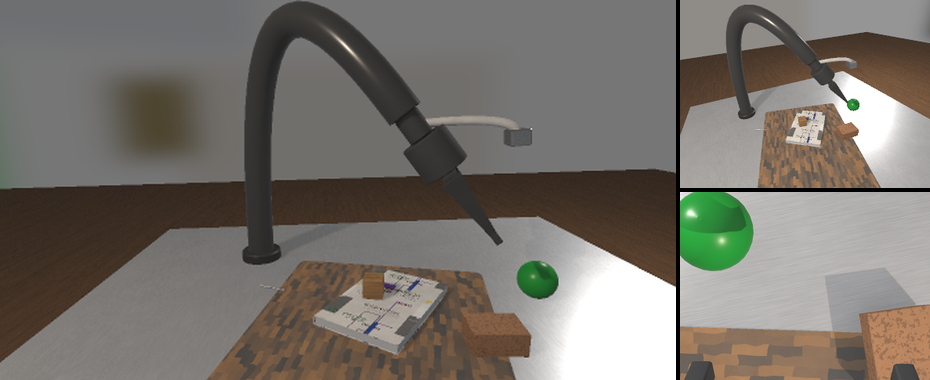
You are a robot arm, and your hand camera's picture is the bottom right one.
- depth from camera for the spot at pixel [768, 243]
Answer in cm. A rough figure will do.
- 28 centimetres
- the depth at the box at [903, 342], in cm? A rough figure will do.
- 24 centimetres
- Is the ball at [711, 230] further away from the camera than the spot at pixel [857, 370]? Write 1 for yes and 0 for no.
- 0
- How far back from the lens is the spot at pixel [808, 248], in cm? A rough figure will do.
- 28 centimetres
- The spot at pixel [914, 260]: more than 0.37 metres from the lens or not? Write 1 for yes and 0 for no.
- 0
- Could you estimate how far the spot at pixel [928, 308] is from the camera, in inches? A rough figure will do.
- 10 inches
